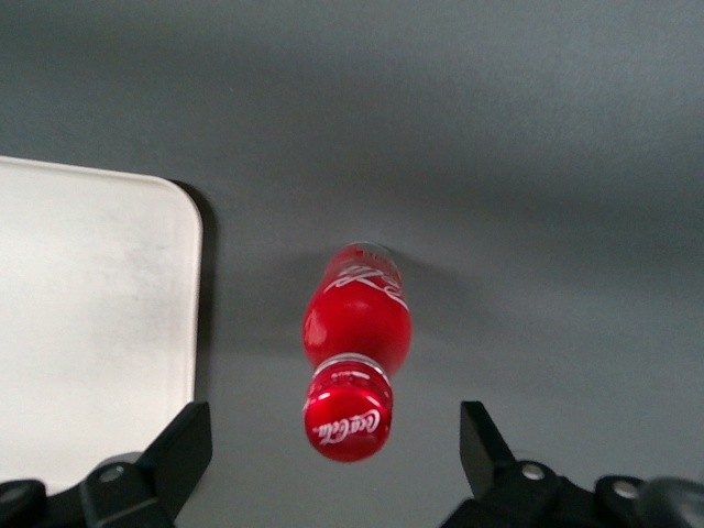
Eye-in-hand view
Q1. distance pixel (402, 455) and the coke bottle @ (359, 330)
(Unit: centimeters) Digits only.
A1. 21.3

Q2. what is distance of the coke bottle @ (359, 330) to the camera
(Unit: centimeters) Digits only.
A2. 16.5

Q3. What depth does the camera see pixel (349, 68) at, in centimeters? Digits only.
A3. 27.6

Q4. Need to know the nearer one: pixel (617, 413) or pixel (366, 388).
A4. pixel (366, 388)

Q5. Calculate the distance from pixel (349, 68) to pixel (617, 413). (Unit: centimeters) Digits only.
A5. 32.3

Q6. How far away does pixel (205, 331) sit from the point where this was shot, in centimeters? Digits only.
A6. 31.3

